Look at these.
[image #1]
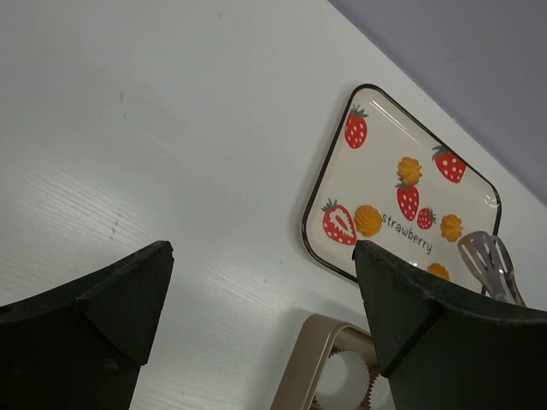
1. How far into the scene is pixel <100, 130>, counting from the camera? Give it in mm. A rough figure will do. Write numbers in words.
three hundred nineteen millimetres
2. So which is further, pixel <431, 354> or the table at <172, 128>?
the table at <172, 128>
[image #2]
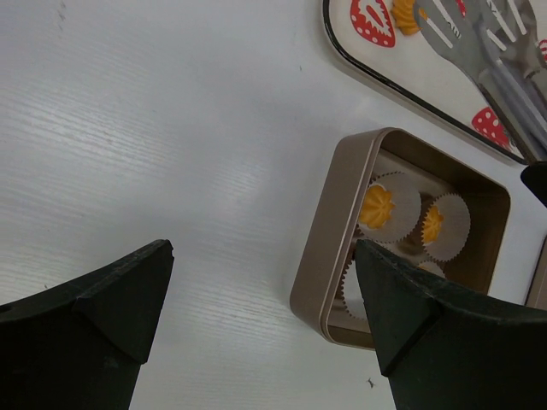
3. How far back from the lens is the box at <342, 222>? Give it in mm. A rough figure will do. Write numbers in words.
two hundred seventy-four millimetres
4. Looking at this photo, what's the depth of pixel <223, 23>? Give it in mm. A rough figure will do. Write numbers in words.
two hundred sixty-six millimetres
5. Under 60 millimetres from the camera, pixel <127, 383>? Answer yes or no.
no
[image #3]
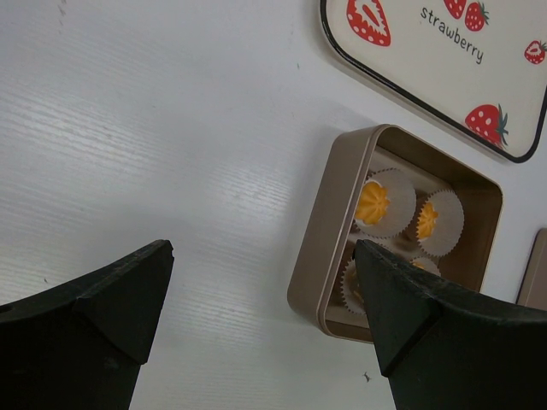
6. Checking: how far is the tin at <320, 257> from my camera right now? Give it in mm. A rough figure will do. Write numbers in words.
two hundred eighty-two millimetres
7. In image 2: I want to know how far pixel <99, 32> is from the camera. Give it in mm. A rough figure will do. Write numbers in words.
two hundred thirty-two millimetres
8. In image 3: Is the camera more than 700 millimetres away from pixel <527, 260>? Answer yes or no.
no
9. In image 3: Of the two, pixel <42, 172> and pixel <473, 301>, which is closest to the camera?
pixel <473, 301>
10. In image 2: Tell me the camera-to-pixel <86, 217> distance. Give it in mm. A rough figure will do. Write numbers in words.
two hundred thirty-five millimetres
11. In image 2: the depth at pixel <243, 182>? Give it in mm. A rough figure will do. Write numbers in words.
two hundred eighty-one millimetres
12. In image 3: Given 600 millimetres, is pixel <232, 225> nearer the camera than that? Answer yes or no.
yes
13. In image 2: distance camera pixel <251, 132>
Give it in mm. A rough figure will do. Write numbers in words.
two hundred eighty-one millimetres
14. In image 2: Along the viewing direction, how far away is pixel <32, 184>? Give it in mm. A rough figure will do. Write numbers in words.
two hundred twenty-one millimetres
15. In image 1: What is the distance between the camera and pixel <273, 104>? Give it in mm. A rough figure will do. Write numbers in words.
four hundred eight millimetres
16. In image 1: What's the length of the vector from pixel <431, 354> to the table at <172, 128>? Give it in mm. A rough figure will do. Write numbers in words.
three hundred thirty-one millimetres
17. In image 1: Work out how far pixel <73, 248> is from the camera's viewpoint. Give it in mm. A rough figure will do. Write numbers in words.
two hundred ninety-eight millimetres
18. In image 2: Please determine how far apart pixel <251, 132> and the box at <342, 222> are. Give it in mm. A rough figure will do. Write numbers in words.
one hundred six millimetres
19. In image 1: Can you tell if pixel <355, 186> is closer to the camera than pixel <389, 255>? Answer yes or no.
no
